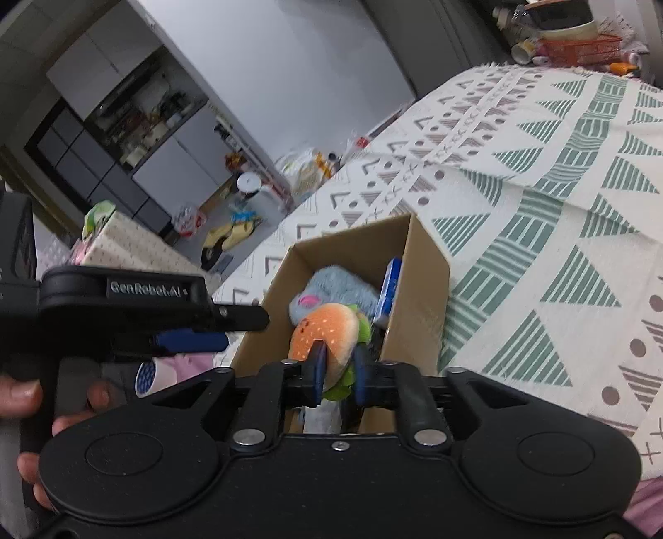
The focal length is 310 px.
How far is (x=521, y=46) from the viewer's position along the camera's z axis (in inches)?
21.65

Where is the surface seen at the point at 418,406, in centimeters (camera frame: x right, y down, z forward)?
(1.9, 3.3, 6.9)

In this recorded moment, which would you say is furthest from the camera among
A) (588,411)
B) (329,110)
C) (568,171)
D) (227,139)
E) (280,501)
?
(227,139)

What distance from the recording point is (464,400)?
70 mm

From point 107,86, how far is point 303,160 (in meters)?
2.020

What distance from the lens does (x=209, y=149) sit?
2237 mm

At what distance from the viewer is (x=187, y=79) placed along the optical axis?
2.140m

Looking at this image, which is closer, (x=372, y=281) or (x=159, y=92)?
(x=372, y=281)

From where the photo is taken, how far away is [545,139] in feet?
1.118

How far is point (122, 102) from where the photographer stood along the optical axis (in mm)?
1910

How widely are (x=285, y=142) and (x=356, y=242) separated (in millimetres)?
1254

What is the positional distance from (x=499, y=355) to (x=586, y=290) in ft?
0.327

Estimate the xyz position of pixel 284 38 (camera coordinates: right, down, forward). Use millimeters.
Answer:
(-261, -1089, 1124)

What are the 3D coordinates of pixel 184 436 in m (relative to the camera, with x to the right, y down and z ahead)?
(-0.032, 0.034, 0.051)

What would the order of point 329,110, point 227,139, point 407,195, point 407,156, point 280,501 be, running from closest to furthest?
point 280,501 → point 407,195 → point 407,156 → point 329,110 → point 227,139

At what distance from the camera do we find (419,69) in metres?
1.361

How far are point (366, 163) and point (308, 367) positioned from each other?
0.509m

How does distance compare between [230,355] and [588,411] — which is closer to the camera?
[588,411]

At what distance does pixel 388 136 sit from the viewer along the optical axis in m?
0.587

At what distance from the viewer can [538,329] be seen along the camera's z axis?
0.218m

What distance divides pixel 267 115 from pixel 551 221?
1.338 m

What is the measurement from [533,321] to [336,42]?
157.5 cm

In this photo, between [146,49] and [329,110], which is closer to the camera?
[329,110]
